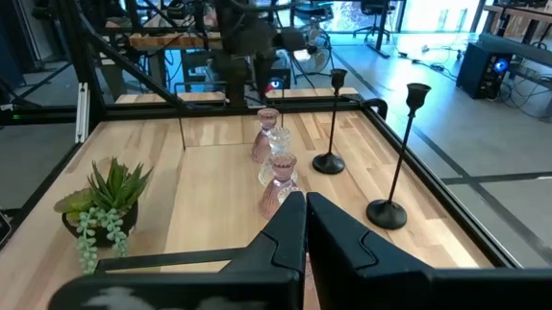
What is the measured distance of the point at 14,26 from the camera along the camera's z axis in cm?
334.7

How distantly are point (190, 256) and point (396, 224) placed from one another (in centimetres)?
32.9

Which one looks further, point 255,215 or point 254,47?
point 255,215

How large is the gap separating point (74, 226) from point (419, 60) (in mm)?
4587

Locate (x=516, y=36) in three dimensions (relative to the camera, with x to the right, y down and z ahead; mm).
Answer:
(2640, -1295, 3378)

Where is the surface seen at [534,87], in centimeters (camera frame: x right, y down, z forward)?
(292.9, -76.2, 348.7)

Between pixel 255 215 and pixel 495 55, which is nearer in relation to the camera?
pixel 255 215

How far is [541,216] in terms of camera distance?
176.9 cm

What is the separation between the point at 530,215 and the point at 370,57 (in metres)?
3.183

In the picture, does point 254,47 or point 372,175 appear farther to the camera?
point 372,175

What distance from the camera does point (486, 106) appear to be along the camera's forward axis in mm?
3097

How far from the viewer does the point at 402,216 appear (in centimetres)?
52.7

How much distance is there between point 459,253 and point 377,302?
0.511 metres

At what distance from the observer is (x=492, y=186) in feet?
6.563

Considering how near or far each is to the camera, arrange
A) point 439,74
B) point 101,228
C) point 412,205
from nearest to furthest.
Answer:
1. point 101,228
2. point 412,205
3. point 439,74

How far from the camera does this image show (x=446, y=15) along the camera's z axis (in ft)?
14.998

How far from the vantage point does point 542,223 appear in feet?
5.656

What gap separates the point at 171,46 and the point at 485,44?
10.145 ft

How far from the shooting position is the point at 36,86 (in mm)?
3217

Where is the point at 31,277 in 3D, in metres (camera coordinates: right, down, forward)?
(-0.335, 0.169, 0.428)

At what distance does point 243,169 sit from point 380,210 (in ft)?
0.829

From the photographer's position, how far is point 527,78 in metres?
3.115

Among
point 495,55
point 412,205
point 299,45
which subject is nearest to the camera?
point 299,45
